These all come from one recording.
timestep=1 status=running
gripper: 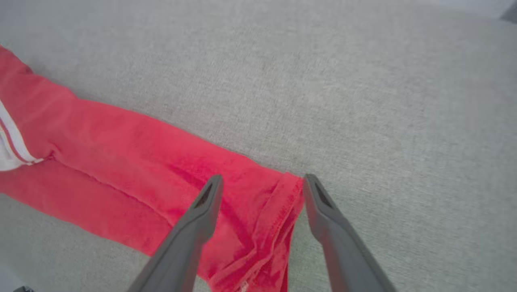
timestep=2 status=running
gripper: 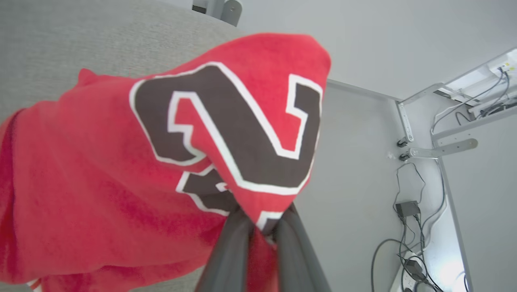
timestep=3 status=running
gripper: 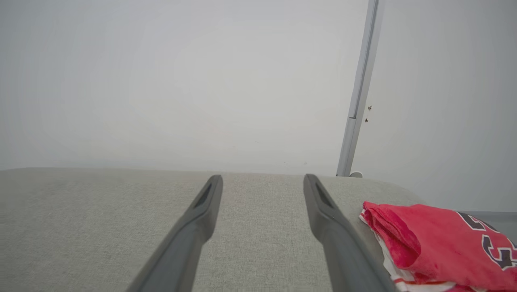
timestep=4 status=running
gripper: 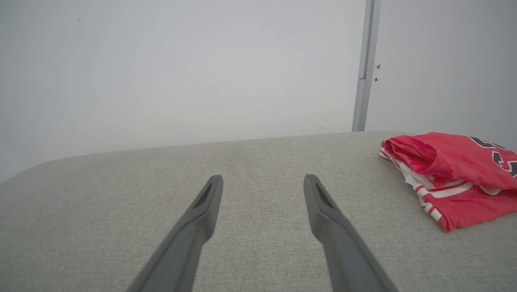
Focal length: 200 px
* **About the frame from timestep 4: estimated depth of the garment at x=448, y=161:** 22.5 cm
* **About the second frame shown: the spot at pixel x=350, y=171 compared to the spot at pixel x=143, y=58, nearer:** the spot at pixel x=143, y=58
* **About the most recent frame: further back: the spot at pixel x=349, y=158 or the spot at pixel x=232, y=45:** the spot at pixel x=232, y=45
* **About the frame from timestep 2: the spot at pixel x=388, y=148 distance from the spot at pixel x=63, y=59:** 91.8 cm
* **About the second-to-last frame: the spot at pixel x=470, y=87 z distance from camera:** 58.7 cm
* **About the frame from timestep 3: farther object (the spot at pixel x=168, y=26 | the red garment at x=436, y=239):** the spot at pixel x=168, y=26
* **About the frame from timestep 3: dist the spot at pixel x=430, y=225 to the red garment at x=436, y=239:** 2.2 cm
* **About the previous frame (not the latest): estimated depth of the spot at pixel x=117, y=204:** 34.0 cm
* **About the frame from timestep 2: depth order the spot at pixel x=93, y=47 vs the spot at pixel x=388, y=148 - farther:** the spot at pixel x=388, y=148
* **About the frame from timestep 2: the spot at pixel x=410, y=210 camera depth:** 68.0 cm
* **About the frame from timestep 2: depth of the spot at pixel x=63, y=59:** 21.1 cm
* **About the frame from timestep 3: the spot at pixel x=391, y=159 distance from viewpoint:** 68.4 cm
